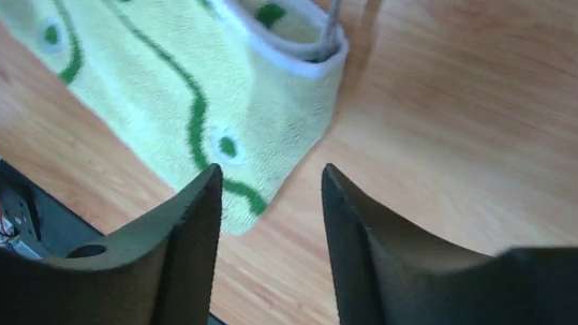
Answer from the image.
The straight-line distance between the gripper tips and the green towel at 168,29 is 2.8 inches.
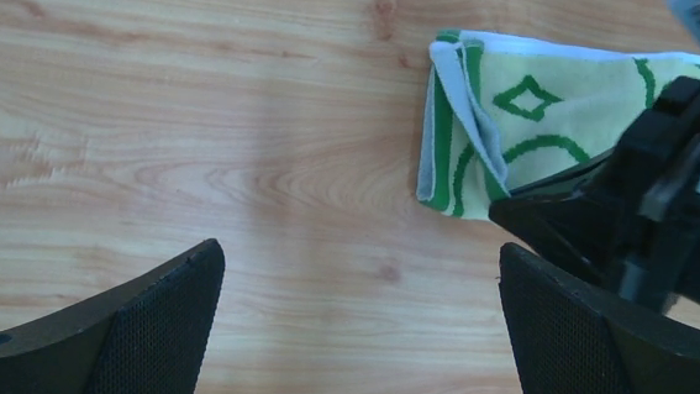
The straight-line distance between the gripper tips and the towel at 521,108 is 8.3 inches.
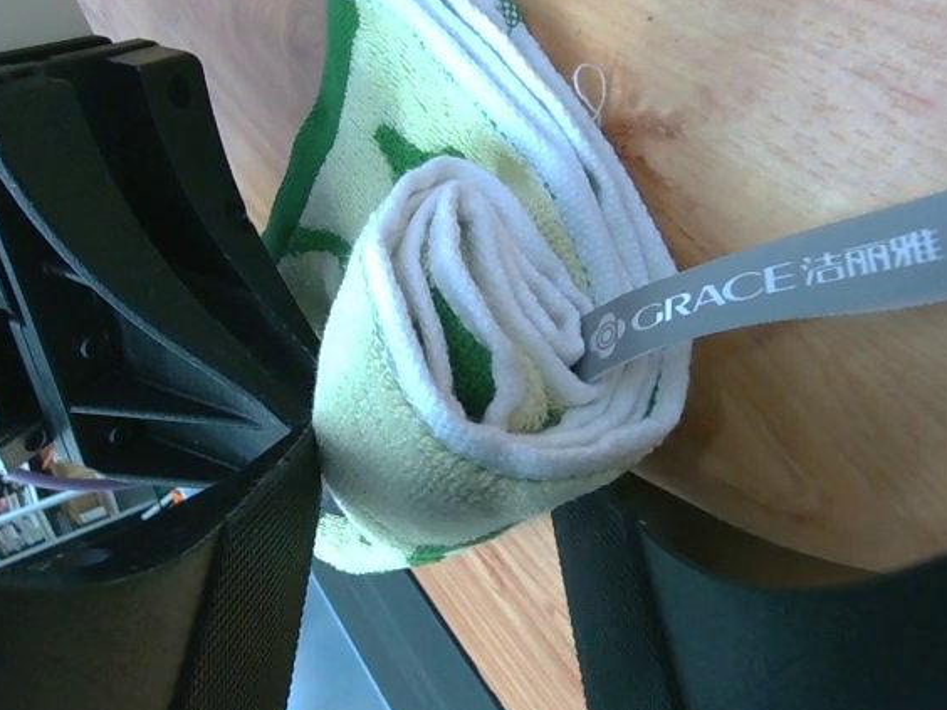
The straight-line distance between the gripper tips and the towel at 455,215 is 2.4 inches.
